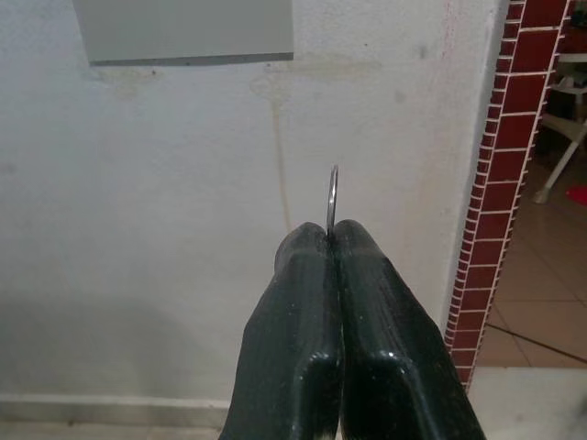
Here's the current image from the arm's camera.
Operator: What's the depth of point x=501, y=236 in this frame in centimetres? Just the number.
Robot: 60.3
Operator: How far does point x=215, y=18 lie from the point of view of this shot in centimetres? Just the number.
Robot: 48.9
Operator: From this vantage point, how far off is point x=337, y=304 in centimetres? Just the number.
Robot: 6.6
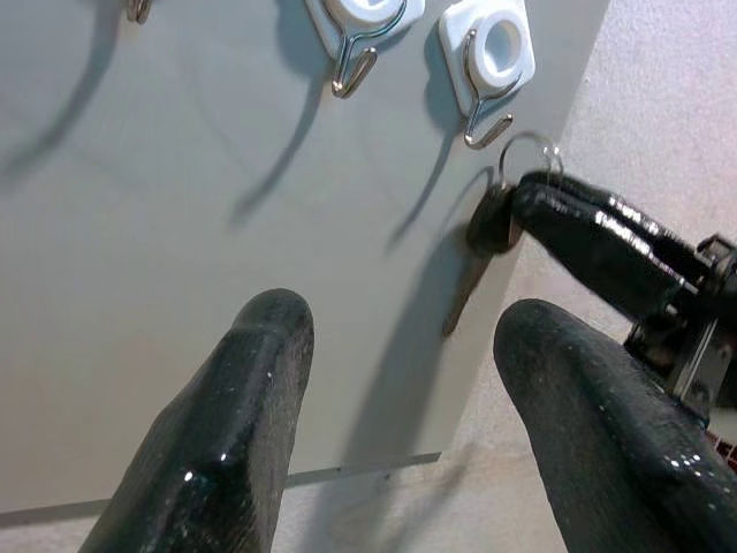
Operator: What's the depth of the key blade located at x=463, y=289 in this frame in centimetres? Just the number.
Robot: 21.7
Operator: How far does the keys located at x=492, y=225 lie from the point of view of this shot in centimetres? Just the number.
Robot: 19.9
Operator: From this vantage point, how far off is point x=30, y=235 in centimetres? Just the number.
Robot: 12.6
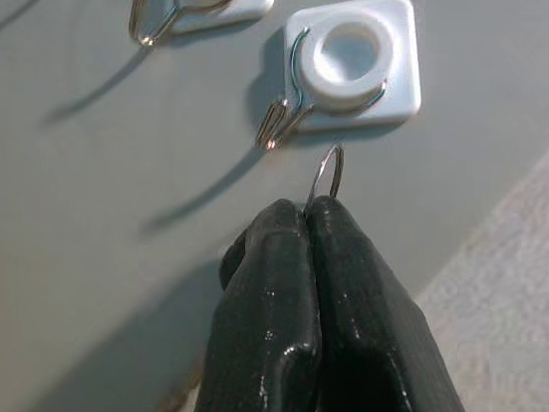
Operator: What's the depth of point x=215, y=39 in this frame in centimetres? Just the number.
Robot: 13.0
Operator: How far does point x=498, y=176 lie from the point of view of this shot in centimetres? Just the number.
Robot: 11.1
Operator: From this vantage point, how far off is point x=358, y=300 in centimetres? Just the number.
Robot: 6.1
